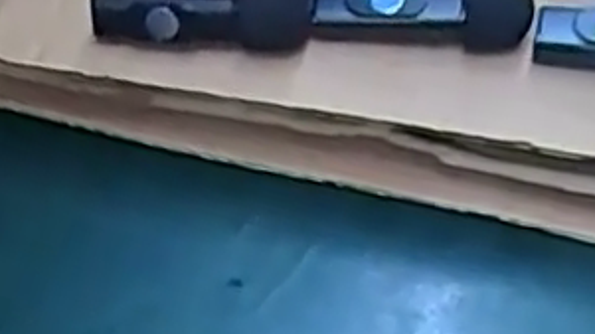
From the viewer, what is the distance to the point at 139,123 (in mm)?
388

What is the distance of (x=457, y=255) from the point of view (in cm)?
37.2

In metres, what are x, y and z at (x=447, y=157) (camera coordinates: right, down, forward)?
(0.046, -0.003, 0.362)

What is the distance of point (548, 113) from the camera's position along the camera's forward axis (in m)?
0.339

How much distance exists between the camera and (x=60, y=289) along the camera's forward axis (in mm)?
361

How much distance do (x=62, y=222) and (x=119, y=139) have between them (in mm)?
36

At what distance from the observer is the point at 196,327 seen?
0.355 metres

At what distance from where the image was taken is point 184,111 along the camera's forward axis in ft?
1.242

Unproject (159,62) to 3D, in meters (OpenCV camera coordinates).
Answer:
(-0.042, -0.032, 0.354)

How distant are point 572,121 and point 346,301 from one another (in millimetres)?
86

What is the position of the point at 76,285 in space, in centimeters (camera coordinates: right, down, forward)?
(-6.8, 3.6, 36.2)

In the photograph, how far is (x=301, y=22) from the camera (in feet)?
1.151

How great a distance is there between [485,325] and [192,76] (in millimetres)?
115

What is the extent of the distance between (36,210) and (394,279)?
116 millimetres

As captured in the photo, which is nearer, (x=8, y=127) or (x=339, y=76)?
(x=339, y=76)

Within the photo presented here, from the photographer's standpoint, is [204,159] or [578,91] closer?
[578,91]

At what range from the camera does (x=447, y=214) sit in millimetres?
375

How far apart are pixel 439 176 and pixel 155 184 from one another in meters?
0.093

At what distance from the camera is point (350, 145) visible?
0.371 meters

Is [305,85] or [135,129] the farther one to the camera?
[135,129]

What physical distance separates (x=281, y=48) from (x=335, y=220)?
6.0 centimetres
